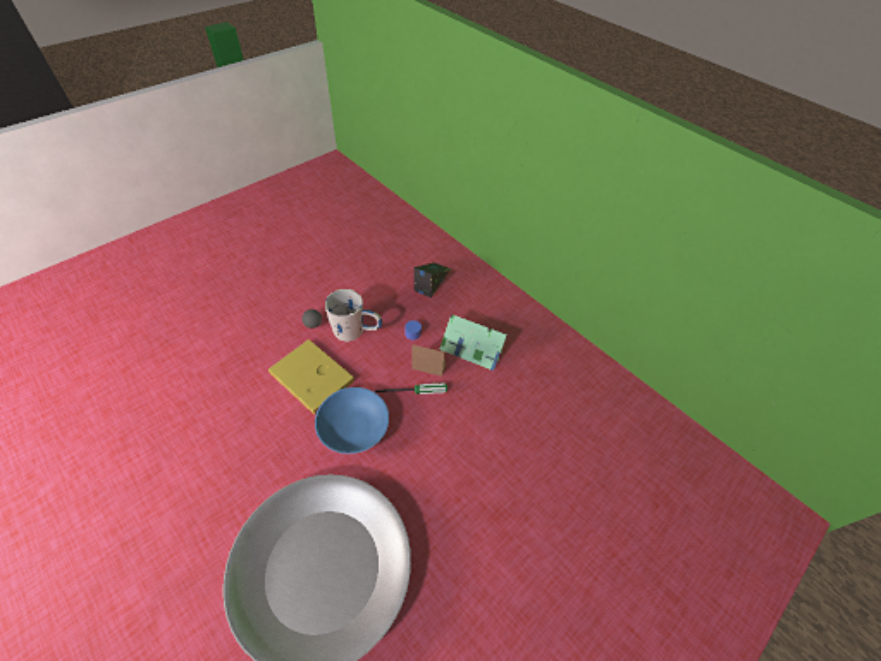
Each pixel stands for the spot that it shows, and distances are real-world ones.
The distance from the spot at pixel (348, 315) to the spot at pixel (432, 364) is 192 mm.
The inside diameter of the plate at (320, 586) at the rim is 269 mm.
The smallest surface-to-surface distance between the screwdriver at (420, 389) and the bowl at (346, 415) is 22 mm.
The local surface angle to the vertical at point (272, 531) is 66 degrees.
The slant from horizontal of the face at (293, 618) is 1 degree.
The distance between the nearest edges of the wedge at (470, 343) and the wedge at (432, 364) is 28 mm.
